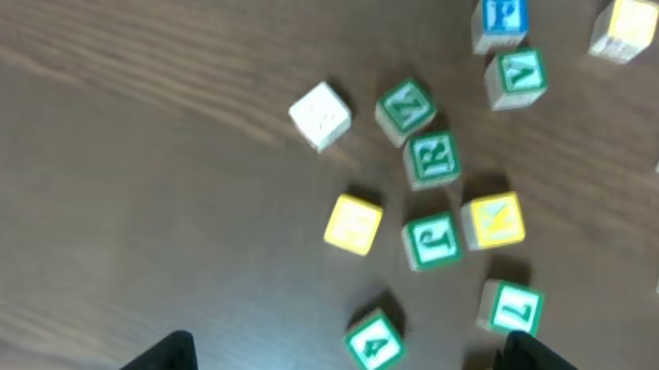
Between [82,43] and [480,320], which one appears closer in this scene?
[480,320]

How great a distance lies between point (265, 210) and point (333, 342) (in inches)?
4.02

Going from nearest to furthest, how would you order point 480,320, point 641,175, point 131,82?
point 480,320
point 641,175
point 131,82

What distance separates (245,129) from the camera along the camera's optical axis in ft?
1.155

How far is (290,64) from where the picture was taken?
14.11 inches

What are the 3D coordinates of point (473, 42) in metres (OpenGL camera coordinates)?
(0.106, 0.105, -0.351)

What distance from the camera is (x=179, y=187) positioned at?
347mm

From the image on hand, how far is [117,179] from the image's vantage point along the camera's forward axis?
351 millimetres

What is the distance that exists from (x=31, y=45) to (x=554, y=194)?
40.4 cm

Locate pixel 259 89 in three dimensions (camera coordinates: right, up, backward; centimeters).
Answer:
(-5.1, 7.0, -35.6)

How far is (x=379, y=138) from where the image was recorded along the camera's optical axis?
13.62 inches

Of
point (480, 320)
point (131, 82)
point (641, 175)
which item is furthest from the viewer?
point (131, 82)

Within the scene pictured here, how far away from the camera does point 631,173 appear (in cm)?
33.2

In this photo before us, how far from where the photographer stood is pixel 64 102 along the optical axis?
1.190ft

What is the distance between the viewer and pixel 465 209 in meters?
0.315

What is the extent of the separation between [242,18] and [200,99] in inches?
2.76

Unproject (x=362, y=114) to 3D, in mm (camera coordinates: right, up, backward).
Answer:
(24, 51, -349)

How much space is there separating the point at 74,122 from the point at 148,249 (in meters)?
0.112

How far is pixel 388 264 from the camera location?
1.086 feet

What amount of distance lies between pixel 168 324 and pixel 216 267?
0.051 m

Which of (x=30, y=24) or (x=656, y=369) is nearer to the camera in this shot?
(x=656, y=369)

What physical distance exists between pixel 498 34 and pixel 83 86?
30.2 cm
